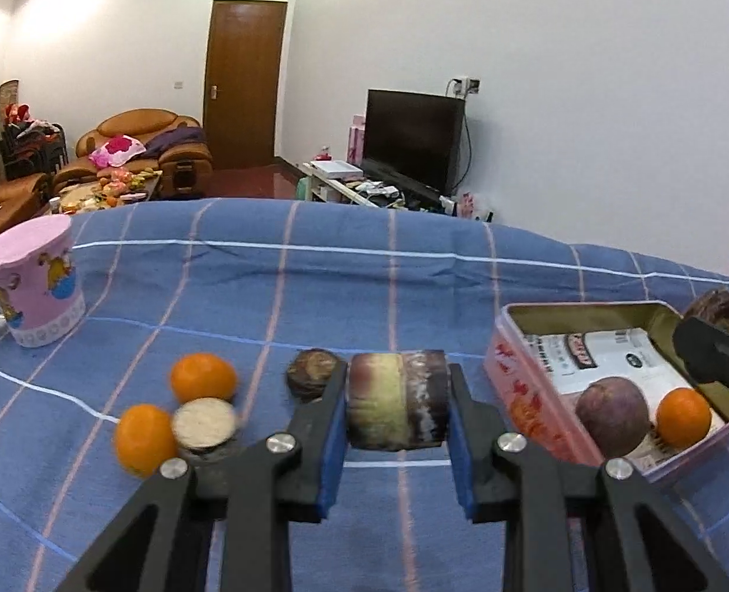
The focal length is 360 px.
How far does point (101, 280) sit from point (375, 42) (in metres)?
2.425

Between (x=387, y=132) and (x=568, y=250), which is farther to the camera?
(x=387, y=132)

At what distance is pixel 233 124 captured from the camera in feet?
12.065

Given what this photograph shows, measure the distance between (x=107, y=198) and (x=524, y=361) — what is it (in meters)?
1.964

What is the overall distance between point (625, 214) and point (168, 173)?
10.412 feet

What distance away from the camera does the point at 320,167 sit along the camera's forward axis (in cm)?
206.1

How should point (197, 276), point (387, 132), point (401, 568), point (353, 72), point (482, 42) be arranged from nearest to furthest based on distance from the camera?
point (401, 568) → point (197, 276) → point (482, 42) → point (387, 132) → point (353, 72)

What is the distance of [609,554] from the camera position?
44 mm

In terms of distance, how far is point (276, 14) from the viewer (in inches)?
125.30

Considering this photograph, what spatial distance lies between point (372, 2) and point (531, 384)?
9.011 feet

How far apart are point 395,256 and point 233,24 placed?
4.362 meters

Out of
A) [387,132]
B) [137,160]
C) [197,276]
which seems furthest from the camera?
[137,160]

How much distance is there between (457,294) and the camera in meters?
0.289

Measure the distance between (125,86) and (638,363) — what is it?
4.480 m

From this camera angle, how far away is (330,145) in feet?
9.260

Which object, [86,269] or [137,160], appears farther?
[137,160]

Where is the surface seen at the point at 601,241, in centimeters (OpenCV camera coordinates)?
(81.9, -18.7, 104.9)

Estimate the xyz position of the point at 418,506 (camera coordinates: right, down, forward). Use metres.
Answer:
(0.024, 0.104, 0.154)

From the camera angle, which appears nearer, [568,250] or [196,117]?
[568,250]

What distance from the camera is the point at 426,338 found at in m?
0.270

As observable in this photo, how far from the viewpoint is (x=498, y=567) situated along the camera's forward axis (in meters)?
0.122

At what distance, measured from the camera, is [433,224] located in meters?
0.313

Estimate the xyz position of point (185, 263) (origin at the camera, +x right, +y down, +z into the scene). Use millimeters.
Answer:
(-160, -28, 293)
